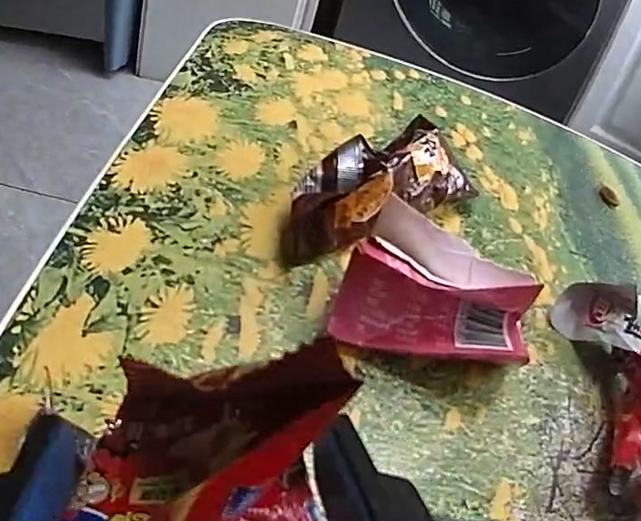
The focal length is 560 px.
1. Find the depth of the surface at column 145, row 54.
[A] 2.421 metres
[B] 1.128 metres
B
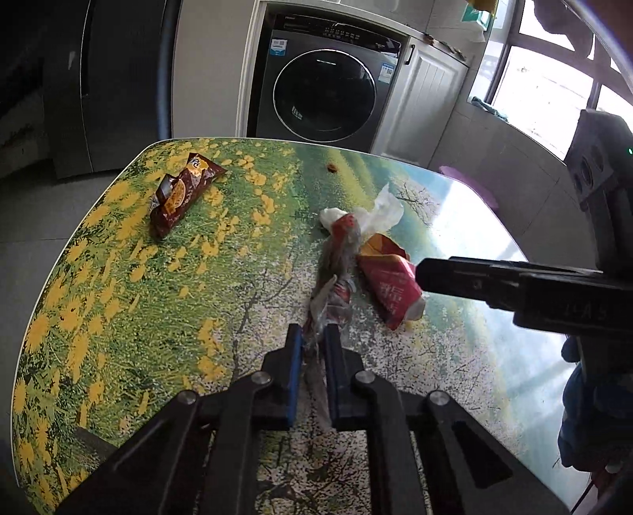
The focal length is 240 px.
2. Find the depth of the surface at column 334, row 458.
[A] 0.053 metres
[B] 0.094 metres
B
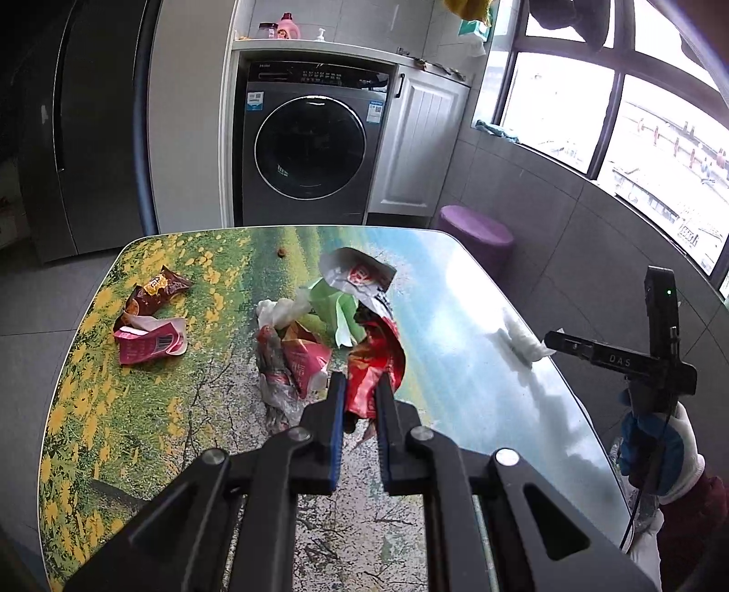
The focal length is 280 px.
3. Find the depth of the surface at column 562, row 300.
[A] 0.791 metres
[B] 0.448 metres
A
